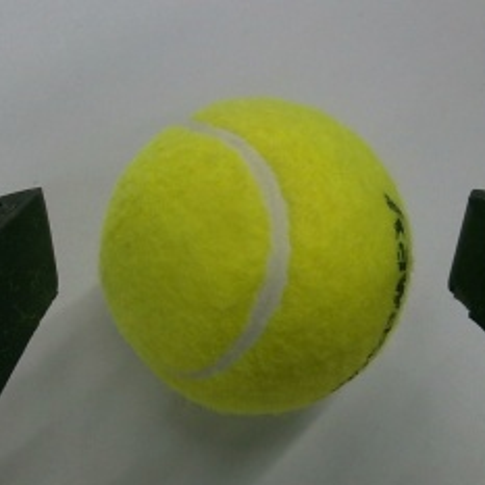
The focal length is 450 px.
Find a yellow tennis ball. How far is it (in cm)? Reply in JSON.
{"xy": [254, 254], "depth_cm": 6.9}
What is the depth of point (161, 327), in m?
0.08
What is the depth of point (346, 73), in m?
0.17
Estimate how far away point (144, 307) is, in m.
0.08
